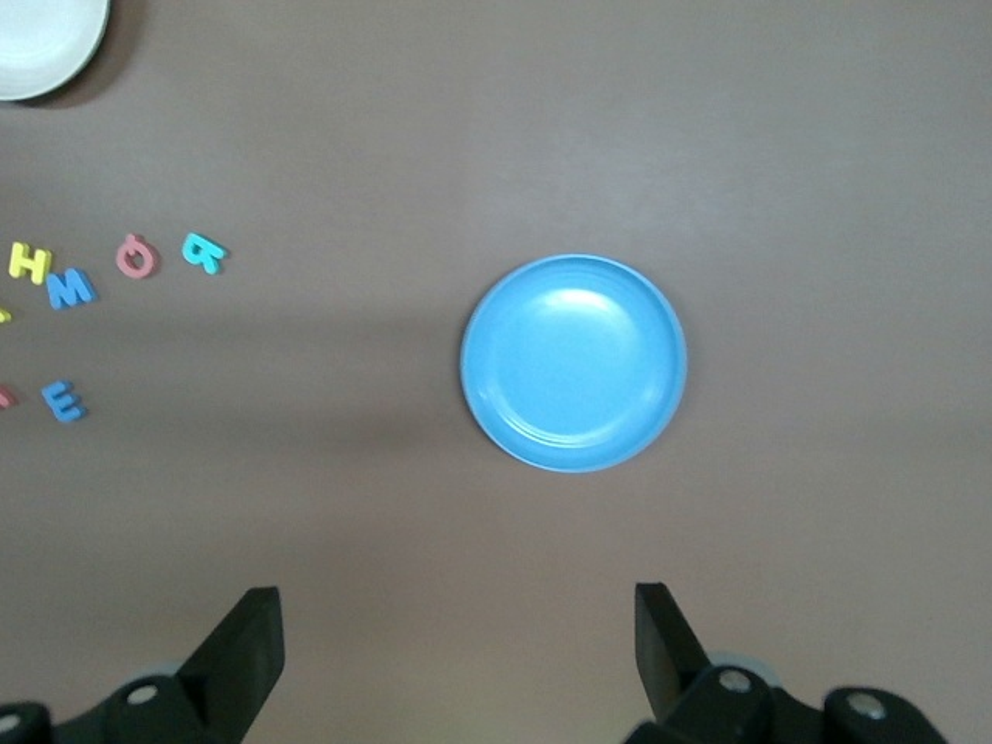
> Check whether the blue plate at x=574, y=347 measures more than 29 centimetres from side to side. True or false?
false
> camera to the blue plate at x=574, y=347 distance pls
(Unit: centimetres) A rough figure will do. Number only.
55
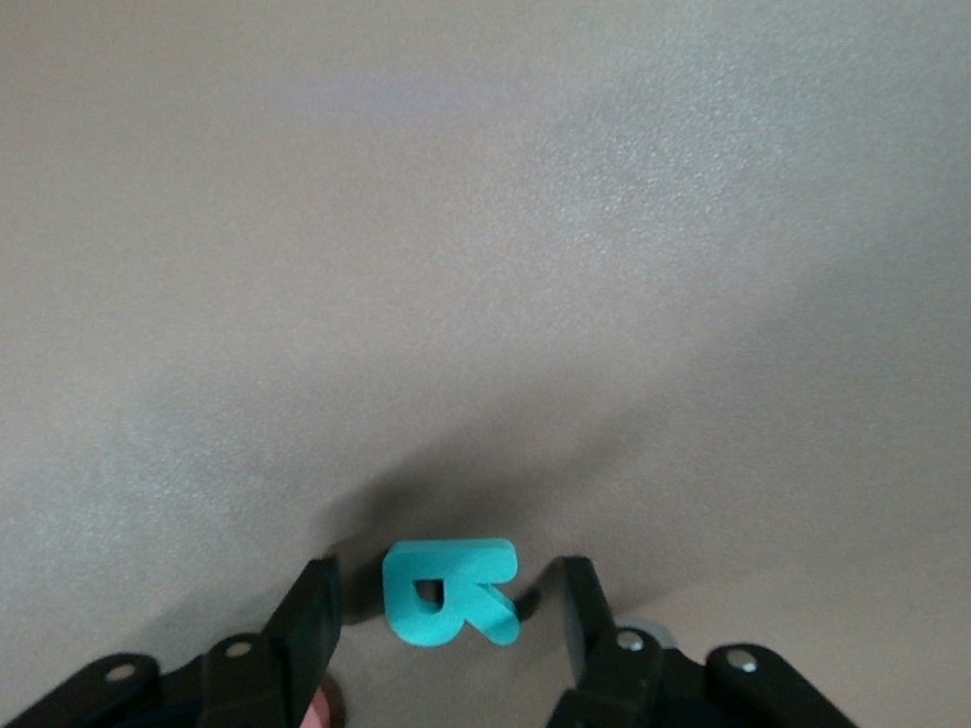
> Check whether the teal letter at x=466, y=567 measures more than 1.7 centimetres from side to side. True or false?
true
> camera to the teal letter at x=466, y=567 distance pls
(Unit: centimetres) A rough figure will do. Number only.
15
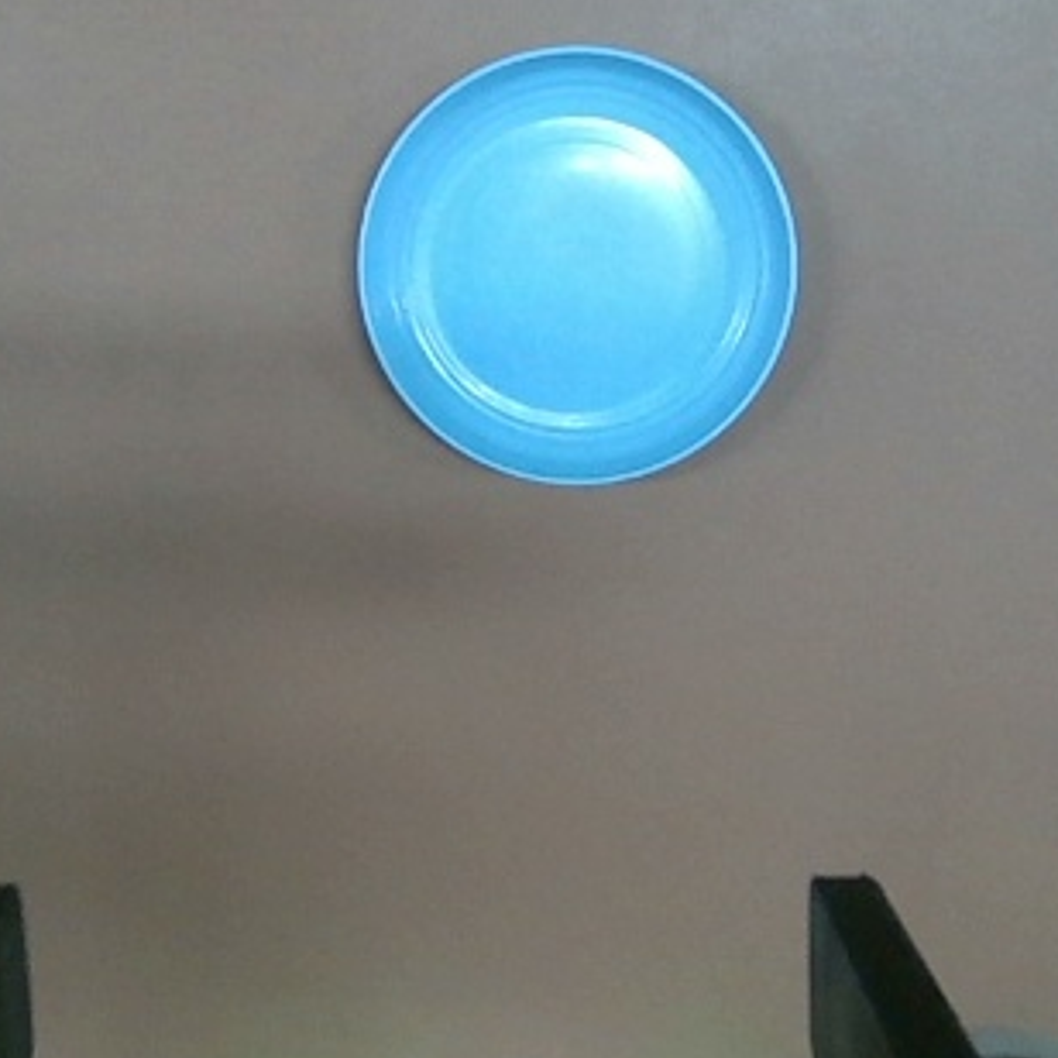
> camera to the blue plate at x=582, y=245 distance pls
(Unit: centimetres) A rough figure will do. Number only.
61
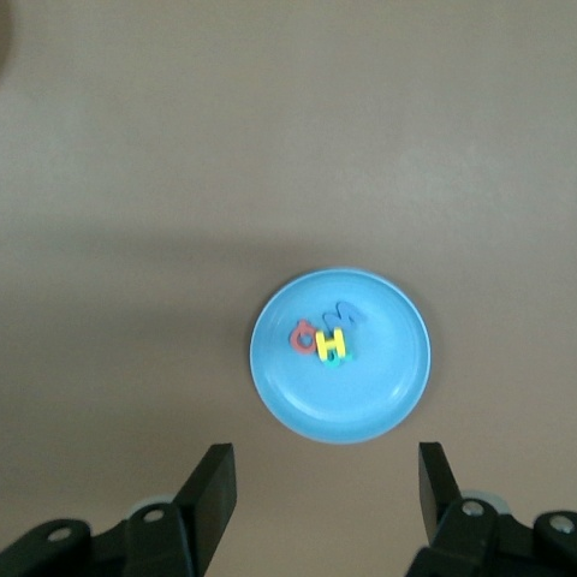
> camera to the blue plate at x=339, y=345 distance pls
(Unit: centimetres) A rough figure will do. Number only.
51
